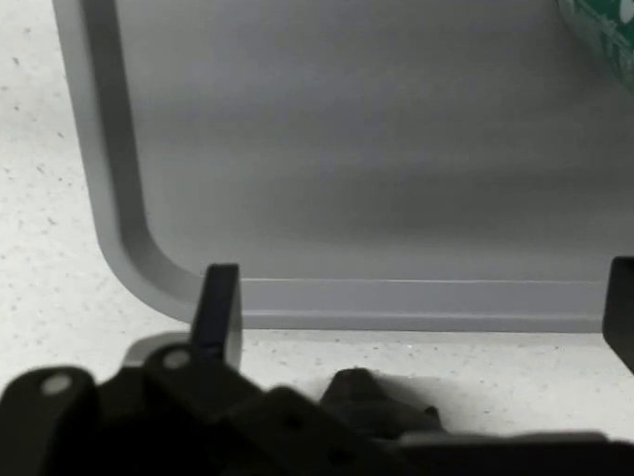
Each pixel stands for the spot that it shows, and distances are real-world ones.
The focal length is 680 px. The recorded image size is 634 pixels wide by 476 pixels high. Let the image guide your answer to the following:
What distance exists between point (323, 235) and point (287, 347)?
0.078 m

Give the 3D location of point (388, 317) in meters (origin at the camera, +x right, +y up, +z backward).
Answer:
(0.036, -0.039, -0.343)

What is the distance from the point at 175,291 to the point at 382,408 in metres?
0.120

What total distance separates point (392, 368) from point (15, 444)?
1.007 feet

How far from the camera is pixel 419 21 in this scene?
0.274m

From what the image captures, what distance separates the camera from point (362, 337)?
1.216 ft

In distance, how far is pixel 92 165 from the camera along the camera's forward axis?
293 millimetres

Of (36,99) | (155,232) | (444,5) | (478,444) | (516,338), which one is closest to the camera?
(478,444)

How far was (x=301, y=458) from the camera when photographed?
0.084 meters

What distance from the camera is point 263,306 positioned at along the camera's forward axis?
13.50 inches

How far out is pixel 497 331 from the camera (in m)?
0.345

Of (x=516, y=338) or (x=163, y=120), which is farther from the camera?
(x=516, y=338)

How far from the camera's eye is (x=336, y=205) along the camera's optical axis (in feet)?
1.056

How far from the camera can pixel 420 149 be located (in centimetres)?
30.5

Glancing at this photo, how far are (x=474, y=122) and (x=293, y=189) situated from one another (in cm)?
8.6

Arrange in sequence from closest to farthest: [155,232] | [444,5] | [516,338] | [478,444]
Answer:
[478,444] → [444,5] → [155,232] → [516,338]

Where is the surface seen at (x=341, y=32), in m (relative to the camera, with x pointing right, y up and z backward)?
(0.010, 0.084, -0.276)

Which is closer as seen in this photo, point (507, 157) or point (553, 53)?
point (553, 53)

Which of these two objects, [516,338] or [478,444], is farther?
[516,338]

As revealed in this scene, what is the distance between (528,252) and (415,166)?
0.248 ft

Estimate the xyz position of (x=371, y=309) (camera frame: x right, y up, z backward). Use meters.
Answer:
(0.027, -0.035, -0.345)

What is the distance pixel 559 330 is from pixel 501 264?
0.045 meters

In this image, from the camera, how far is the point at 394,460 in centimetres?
8.3
